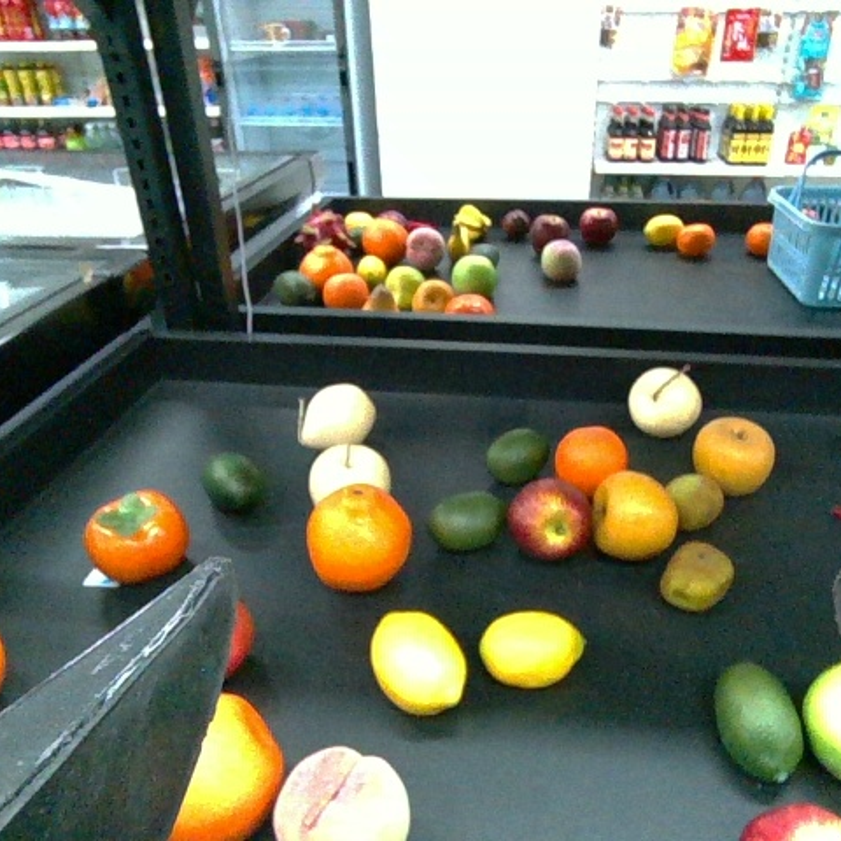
- Drag the red apple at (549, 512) horizontally toward the nearest side edge of the frame. Which of its sides is at the front, left or right?
A: right
B: left
- A
- With columns numbered from the left edge, is the column shift that would bring the red apple to the centre positive or negative?
A: positive
B: negative
- B
